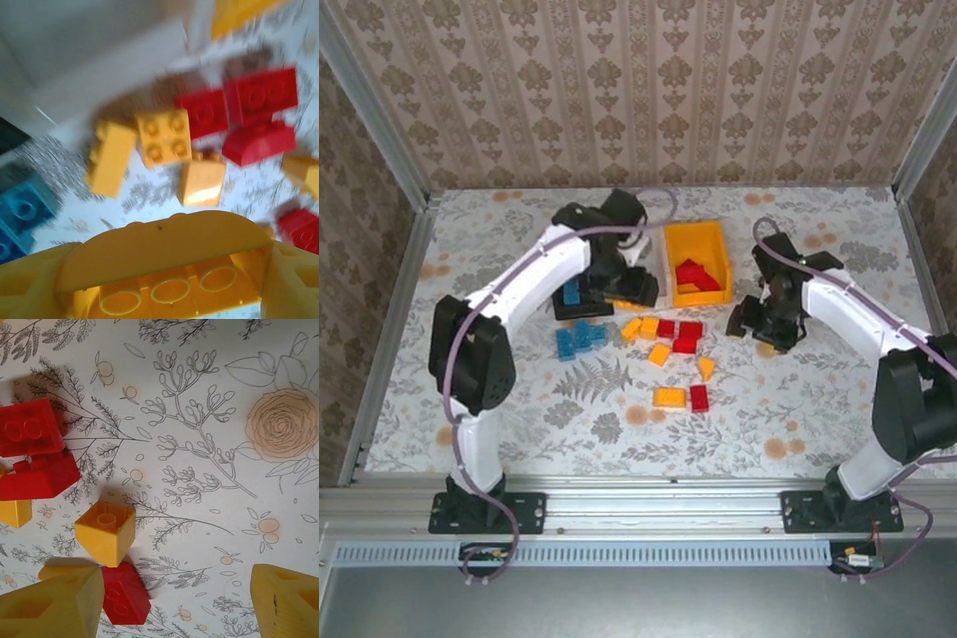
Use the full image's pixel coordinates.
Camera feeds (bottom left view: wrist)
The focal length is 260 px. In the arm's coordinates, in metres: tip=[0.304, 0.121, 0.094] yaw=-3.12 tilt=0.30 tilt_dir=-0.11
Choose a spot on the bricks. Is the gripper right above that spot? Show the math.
Bricks: pixel (106, 531)
Spot straight below the gripper: (212, 484)
Offset right in the picture ≈ -0.063 m
Offset up in the picture ≈ -0.027 m
Picture right, in the arm's axes = (cos(yaw), sin(yaw)) = (cos(-3.12), sin(-3.12)) = (-1.000, -0.022)
Picture up, in the arm's axes = (-sin(yaw), cos(yaw)) = (0.022, -1.000)
Move = offset right × picture right + offset up × picture up = -0.063 × (-1.000, -0.022) + (-0.027) × (0.022, -1.000) = (0.062, 0.028) m
Goal = tip + move = (0.304, 0.121) + (0.062, 0.028) = (0.366, 0.149) m
Length of the move = √(0.062² + 0.028²) = 0.068 m
Lined up (within 0.02 m)? 0.068 ≥ 0.02, so no
